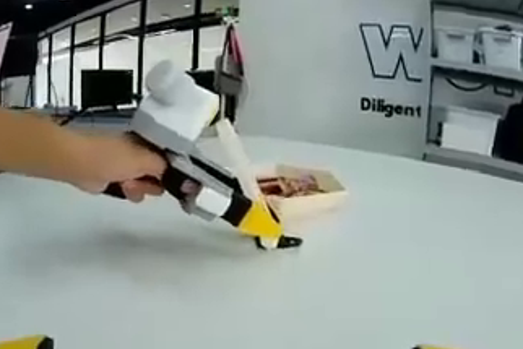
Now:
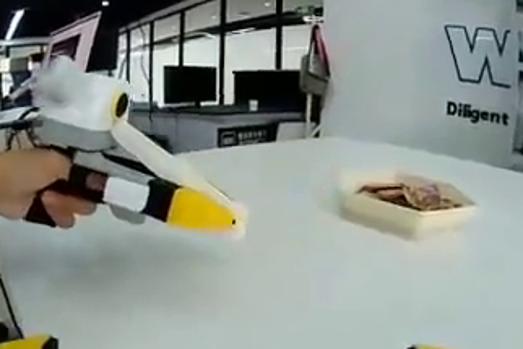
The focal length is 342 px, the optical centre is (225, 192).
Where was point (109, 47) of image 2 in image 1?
[30, 52]
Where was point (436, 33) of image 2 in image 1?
[351, 31]
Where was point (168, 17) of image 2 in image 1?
[88, 19]
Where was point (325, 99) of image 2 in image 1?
[239, 98]
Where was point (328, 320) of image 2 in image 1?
[177, 287]
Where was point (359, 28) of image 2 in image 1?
[274, 28]
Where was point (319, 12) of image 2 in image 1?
[236, 12]
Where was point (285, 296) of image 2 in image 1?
[144, 269]
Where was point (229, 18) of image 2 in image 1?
[149, 20]
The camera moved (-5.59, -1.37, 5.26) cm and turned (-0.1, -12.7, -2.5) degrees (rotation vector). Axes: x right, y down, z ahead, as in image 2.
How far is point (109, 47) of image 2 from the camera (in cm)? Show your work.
Match in image 1: (30, 52)
Lens distortion: too large to triangulate
Depth by eye ≈ 247.6 cm
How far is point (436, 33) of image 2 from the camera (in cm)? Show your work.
Match in image 1: (351, 31)
Lens distortion: too large to triangulate
Depth by eye ≈ 204.9 cm
